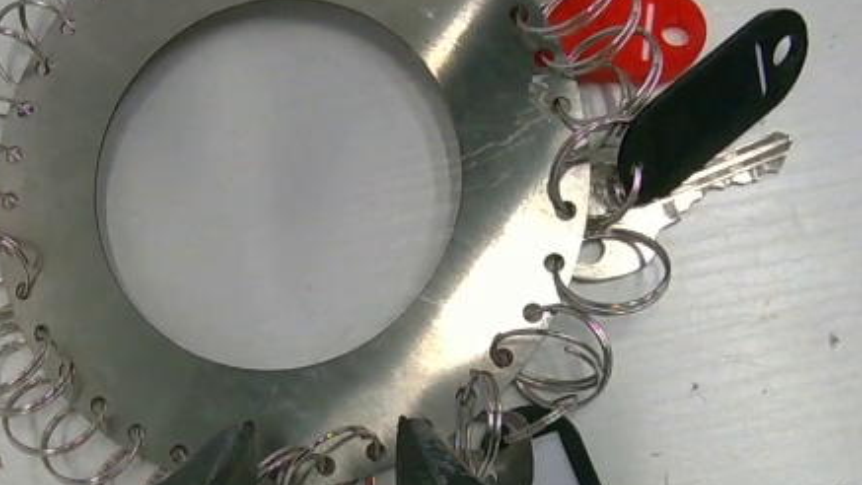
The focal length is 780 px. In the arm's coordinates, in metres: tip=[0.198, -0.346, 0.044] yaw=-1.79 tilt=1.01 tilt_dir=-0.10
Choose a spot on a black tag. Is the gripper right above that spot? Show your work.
Black tag: at (750, 73)
Spot straight below the gripper: (348, 436)
Offset right in the picture ≈ 0.085 m
Offset up in the picture ≈ 0.074 m
Picture right, in the arm's axes = (cos(yaw), sin(yaw)) = (cos(-1.79), sin(-1.79)) = (-0.217, -0.976)
Picture up, in the arm's axes = (-sin(yaw), cos(yaw)) = (0.976, -0.217)
Move = offset right × picture right + offset up × picture up = 0.085 × (-0.217, -0.976) + 0.074 × (0.976, -0.217) = (0.054, -0.099) m
New position = tip + move = (0.198, -0.346) + (0.054, -0.099) = (0.252, -0.445) m
Length of the move = √(0.054² + (-0.099)²) = 0.113 m
Lined up (within 0.02 m)? 0.113 ≥ 0.02, so no
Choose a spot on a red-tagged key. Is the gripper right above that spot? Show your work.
Red-tagged key: at (671, 14)
Spot straight below the gripper: (348, 436)
Offset right in the picture ≈ 0.072 m
Offset up in the picture ≈ 0.092 m
Picture right, in the arm's axes = (cos(yaw), sin(yaw)) = (cos(-1.79), sin(-1.79)) = (-0.217, -0.976)
Picture up, in the arm's axes = (-sin(yaw), cos(yaw)) = (0.976, -0.217)
Move = offset right × picture right + offset up × picture up = 0.072 × (-0.217, -0.976) + 0.092 × (0.976, -0.217) = (0.074, -0.090) m
New position = tip + move = (0.198, -0.346) + (0.074, -0.090) = (0.272, -0.436) m
Length of the move = √(0.074² + (-0.090)²) = 0.117 m
Lined up (within 0.02 m)? 0.117 ≥ 0.02, so no
